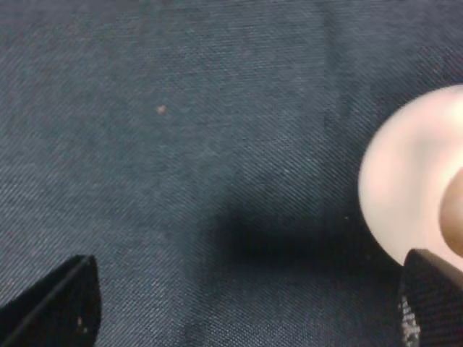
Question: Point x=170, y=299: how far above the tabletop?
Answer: Its height is 0mm.

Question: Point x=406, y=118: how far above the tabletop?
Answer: It's 39mm up.

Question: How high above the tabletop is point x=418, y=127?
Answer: It's 47mm up.

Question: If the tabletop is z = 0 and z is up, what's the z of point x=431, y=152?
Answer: Its height is 54mm.

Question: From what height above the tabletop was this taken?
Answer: It's 211mm up.

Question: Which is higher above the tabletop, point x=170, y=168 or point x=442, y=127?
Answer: Point x=442, y=127 is higher.

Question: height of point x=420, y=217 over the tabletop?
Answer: It's 55mm up.

